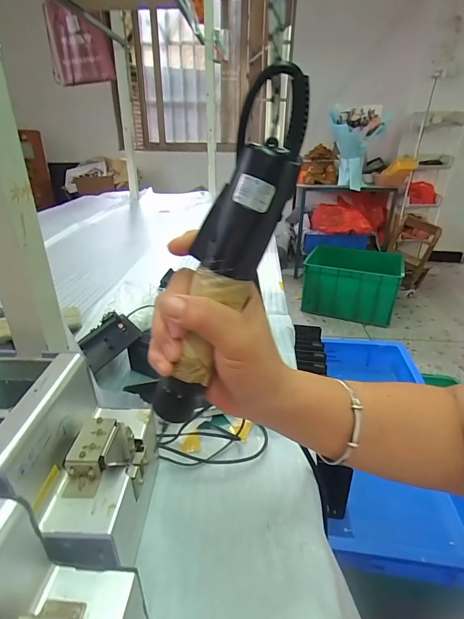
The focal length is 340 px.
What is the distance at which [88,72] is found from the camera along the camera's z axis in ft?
6.332

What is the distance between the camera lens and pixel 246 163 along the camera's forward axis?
198 millimetres

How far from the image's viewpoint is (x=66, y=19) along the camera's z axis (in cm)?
182.3

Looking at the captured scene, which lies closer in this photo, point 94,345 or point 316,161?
point 94,345

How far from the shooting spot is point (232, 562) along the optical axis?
11.36 inches

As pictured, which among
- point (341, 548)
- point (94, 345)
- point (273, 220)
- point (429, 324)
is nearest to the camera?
point (273, 220)

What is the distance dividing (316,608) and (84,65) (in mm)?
2477

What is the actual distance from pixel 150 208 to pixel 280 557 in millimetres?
1736

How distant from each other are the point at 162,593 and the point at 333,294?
6.542ft

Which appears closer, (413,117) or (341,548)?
(341,548)

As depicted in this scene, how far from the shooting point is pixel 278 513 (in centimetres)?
32.6

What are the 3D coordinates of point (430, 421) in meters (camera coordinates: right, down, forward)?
(0.170, 0.096, 0.292)

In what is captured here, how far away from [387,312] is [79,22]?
2390mm

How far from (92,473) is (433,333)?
7.178ft

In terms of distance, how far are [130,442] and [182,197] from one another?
182.6cm

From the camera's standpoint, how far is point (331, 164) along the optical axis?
250.1 cm

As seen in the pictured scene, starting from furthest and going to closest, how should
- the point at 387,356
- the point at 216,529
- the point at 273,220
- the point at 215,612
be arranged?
1. the point at 387,356
2. the point at 216,529
3. the point at 215,612
4. the point at 273,220

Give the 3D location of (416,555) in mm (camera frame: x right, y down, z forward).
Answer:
(235, 313, 435)

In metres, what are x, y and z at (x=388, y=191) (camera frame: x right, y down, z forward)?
(1.141, -0.857, 2.491)

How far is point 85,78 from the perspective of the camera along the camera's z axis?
77.63 inches

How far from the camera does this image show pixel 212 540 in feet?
0.993

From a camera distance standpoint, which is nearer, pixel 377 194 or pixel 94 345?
pixel 94 345

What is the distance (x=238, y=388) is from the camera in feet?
0.761
